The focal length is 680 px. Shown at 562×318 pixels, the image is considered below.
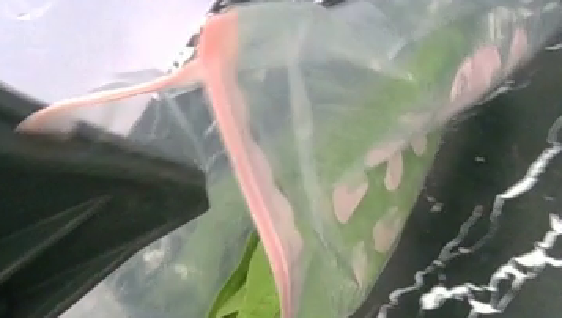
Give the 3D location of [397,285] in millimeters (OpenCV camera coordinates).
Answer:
(83, 90, 478)

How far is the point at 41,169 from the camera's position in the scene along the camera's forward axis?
17.8 centimetres

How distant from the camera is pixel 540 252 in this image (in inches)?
16.82

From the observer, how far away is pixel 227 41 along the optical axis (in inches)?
6.34

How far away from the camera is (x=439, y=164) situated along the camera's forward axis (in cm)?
48.5

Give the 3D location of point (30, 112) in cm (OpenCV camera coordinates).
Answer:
(-6.8, -1.2, 19.2)

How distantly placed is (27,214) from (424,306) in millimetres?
336

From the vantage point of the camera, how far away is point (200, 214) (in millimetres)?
225

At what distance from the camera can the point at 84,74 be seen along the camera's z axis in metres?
0.679

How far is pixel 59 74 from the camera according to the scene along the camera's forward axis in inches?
26.09

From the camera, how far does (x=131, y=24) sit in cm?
67.7

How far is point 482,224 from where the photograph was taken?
456 millimetres

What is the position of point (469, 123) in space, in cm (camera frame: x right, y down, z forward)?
(13.2, -2.4, 48.1)

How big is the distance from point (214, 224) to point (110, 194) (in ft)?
0.182

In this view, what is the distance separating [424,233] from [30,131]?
345mm

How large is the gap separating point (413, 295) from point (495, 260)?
0.205 ft
